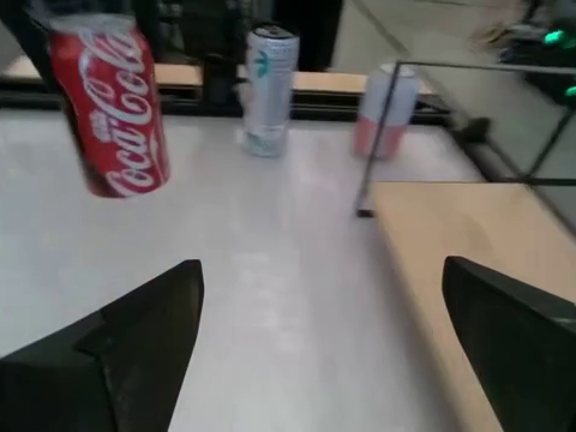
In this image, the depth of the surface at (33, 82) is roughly 58.1 centimetres.
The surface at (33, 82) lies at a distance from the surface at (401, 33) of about 367.0 centimetres.
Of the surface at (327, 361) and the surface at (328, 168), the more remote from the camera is the surface at (328, 168).
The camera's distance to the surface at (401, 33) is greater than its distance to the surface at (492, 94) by 66.6 centimetres.
